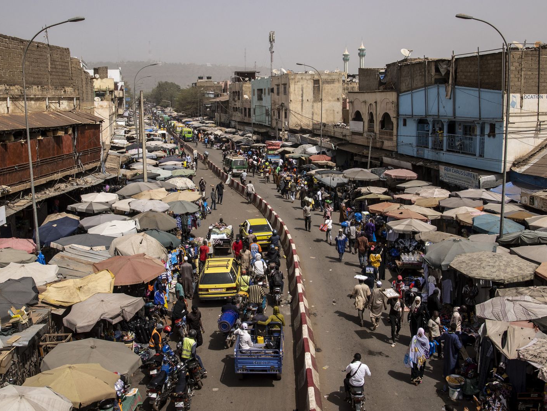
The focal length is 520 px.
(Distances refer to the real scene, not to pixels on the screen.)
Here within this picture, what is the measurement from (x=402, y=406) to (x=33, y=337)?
24.4ft

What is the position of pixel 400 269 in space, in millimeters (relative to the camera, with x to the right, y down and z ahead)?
(4415, 2228, 18160)

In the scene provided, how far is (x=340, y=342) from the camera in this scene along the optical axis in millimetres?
13070

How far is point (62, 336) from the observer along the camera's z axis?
39.8 ft

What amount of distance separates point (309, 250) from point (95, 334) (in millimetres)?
10874

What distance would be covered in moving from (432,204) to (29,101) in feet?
62.7

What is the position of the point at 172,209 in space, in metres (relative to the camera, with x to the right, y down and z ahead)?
(-4.35, 0.16, 22.48)

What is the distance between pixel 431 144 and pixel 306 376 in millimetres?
23025

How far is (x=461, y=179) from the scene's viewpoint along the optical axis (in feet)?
86.5

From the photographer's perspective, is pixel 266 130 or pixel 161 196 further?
pixel 266 130

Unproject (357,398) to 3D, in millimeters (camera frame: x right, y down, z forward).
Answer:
(1577, 3608, 9813)

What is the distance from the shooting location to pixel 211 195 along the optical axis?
30.6 m

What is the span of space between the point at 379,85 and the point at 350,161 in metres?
6.59

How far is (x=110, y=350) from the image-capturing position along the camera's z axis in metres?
10.3

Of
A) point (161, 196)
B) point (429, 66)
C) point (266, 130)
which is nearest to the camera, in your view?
point (161, 196)

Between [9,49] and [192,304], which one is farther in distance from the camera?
[9,49]

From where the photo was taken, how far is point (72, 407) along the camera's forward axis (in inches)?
325

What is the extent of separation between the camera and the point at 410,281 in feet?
55.7

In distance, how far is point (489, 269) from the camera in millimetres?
12900

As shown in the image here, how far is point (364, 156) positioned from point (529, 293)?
2641cm

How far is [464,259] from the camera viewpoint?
13.6m

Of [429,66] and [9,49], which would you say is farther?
[429,66]

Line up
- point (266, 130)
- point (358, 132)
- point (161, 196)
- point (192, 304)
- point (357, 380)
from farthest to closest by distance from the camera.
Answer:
point (266, 130)
point (358, 132)
point (161, 196)
point (192, 304)
point (357, 380)
